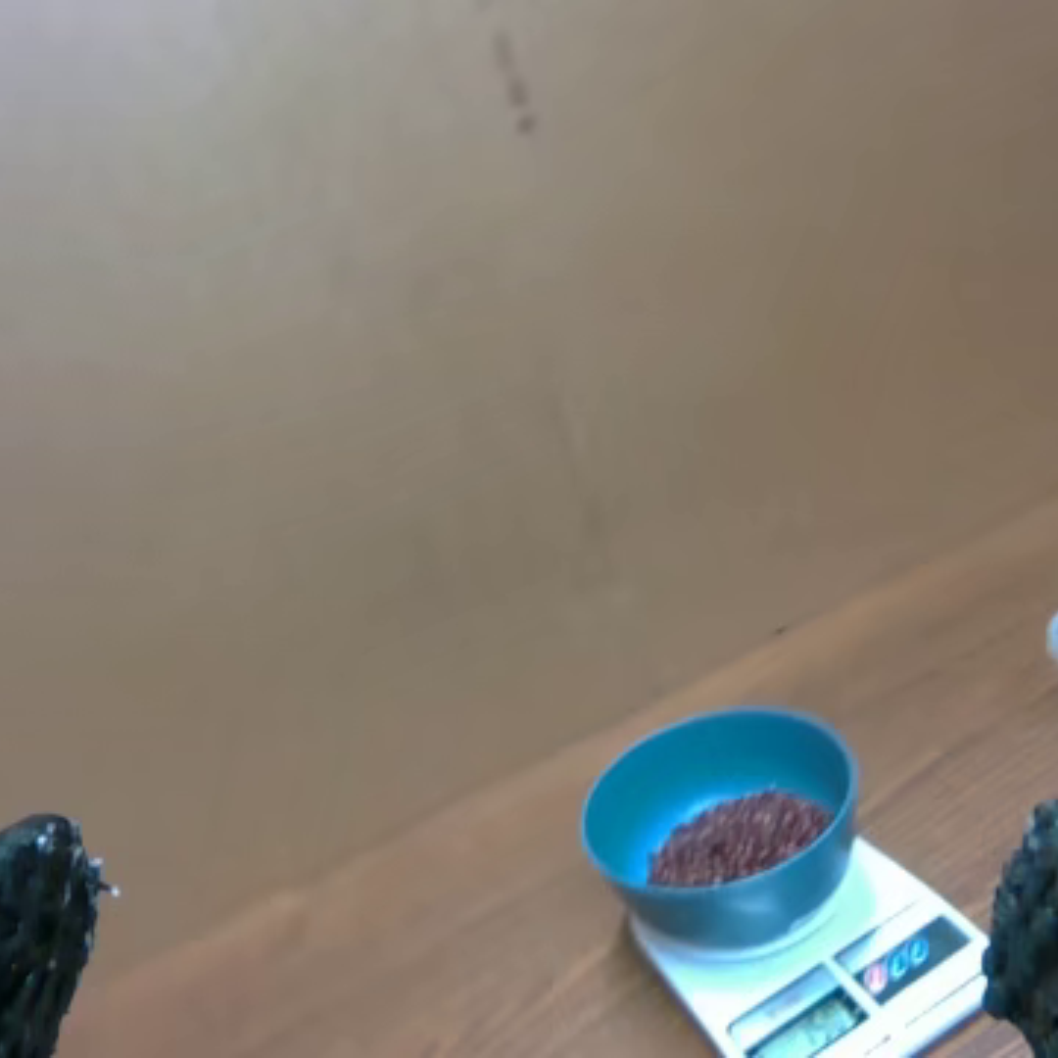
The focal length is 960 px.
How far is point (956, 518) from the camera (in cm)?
98.9
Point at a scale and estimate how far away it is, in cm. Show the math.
Position in the image: (862, 985)
Endpoints: (696, 1013), (964, 918)
Apparent span = √((964 - 696)² + (1013 - 918)²) = 284 px
Actual span ≈ 16.0 cm
Depth = focal length × actual span / apparent span = 960 × 16.0 / 284 = 54.1 cm
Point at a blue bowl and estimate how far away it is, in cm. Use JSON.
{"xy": [733, 753], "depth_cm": 64.6}
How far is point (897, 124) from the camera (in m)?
0.880
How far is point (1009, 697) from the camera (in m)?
0.728
